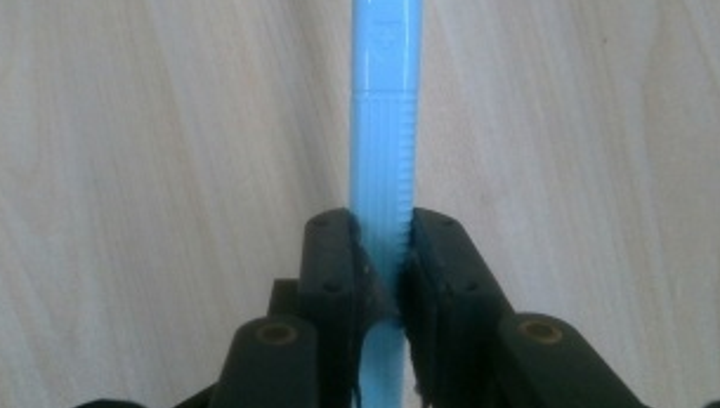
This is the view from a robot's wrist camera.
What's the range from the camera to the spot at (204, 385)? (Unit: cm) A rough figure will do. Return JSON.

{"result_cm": 15}

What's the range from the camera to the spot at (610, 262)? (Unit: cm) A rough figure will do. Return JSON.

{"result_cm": 16}

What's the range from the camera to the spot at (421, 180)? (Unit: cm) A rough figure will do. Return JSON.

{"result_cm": 15}

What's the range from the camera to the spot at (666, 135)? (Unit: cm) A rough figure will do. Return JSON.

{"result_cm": 16}

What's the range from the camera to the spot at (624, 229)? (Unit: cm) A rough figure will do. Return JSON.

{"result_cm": 16}

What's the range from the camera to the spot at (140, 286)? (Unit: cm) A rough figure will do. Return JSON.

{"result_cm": 15}

